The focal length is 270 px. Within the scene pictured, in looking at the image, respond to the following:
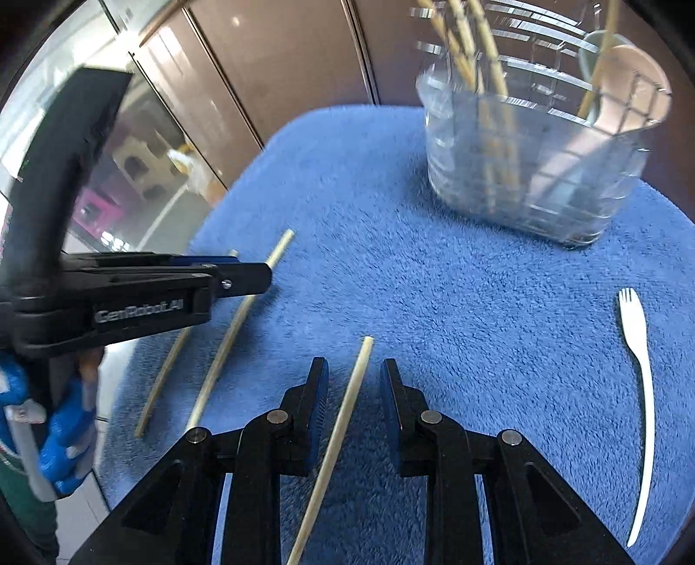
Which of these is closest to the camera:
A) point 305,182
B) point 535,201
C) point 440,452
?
point 440,452

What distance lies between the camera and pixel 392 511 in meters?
0.107

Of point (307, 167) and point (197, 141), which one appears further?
point (197, 141)

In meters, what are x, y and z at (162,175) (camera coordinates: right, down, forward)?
(-0.653, -0.413, 0.673)

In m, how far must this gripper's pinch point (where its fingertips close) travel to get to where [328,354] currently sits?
0.030

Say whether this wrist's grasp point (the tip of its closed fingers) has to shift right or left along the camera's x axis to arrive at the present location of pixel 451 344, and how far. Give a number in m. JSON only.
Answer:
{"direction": "right", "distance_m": 0.053}

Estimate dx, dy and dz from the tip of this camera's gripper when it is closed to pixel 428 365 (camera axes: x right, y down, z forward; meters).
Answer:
(0.040, 0.001, 0.008)

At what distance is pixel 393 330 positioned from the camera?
151 millimetres

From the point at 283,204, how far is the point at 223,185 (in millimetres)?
599

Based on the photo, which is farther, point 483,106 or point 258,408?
point 258,408

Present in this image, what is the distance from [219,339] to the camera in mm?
177

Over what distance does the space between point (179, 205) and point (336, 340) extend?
933mm

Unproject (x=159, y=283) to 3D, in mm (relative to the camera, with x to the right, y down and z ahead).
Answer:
(-65, -4, 72)

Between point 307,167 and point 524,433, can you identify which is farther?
point 307,167

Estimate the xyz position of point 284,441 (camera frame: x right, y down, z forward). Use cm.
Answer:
(-2.2, 4.5, 7.3)

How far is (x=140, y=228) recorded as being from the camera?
0.672 metres

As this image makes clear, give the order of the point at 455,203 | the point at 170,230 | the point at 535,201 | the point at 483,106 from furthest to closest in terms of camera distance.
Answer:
1. the point at 170,230
2. the point at 455,203
3. the point at 535,201
4. the point at 483,106

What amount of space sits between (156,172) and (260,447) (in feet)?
3.212

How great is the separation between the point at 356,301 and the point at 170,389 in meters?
0.164

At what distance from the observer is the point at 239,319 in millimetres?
178

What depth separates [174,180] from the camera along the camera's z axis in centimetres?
71.8

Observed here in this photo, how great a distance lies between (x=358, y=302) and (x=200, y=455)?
0.123 m

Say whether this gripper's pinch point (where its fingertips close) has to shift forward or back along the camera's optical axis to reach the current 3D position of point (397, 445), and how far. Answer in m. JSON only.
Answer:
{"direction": "back", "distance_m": 0.055}

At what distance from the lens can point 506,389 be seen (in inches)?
4.75

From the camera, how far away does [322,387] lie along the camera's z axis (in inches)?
4.19

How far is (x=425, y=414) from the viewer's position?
0.264 feet

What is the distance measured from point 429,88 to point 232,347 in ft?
0.662
